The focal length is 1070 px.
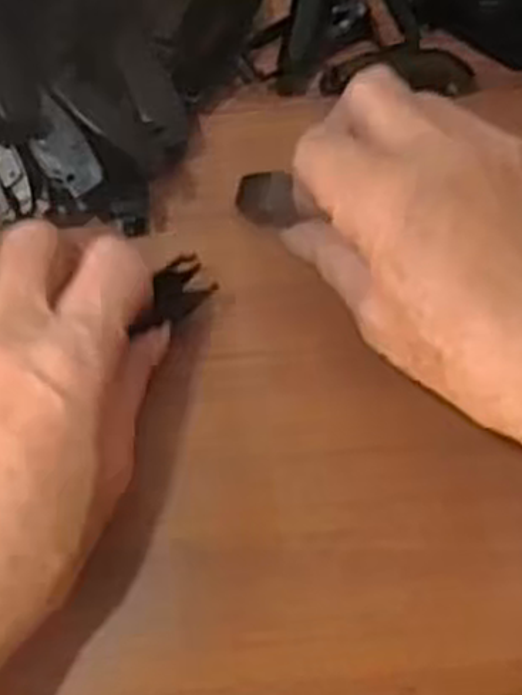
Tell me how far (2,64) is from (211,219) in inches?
3.73

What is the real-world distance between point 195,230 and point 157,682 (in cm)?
16.3

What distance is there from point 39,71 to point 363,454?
17.1cm

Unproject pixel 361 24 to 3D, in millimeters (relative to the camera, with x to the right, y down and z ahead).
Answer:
(38, -124, 423)

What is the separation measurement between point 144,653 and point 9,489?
90mm

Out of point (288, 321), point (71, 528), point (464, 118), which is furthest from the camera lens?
point (288, 321)

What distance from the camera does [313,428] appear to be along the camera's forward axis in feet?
1.23

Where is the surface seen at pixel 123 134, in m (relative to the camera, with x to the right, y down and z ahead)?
(-0.048, -0.073, 0.368)

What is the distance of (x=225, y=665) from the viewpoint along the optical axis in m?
0.35

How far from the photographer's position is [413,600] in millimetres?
367

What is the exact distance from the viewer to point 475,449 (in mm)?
379

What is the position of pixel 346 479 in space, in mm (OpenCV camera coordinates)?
(29, 46, 372)

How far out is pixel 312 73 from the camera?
1.359 ft

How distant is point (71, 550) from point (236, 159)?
17.1 cm

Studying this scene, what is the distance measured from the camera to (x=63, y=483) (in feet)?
0.99

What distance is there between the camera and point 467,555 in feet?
1.22

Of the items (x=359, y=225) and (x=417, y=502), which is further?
(x=417, y=502)

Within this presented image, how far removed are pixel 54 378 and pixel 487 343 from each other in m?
0.13

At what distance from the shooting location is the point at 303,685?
35.7cm

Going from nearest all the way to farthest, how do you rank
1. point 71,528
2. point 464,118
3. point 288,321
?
point 71,528 → point 464,118 → point 288,321

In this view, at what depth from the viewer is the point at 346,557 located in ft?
1.21

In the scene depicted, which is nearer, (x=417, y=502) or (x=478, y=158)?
(x=478, y=158)

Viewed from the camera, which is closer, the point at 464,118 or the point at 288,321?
the point at 464,118
